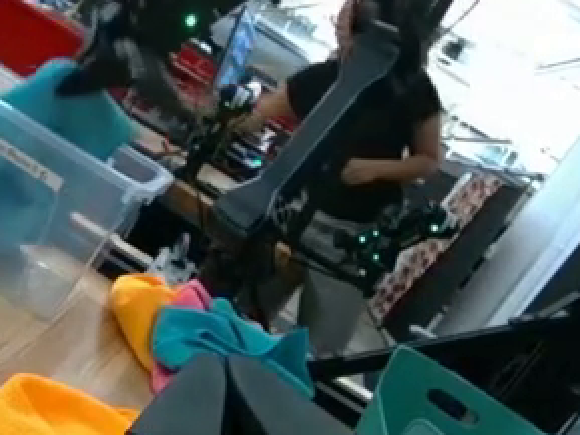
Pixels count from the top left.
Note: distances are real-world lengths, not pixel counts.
Question: From the spot at (191, 203), how far is the spot at (550, 181)?
Answer: About 13.9 ft

Question: Measured from the camera, is the spot at (290, 227) farther than the spot at (191, 203)? True or false?
Answer: False

Question: I'm wondering how far the spot at (402, 353) is from the spot at (290, 227).
Answer: About 0.6 ft

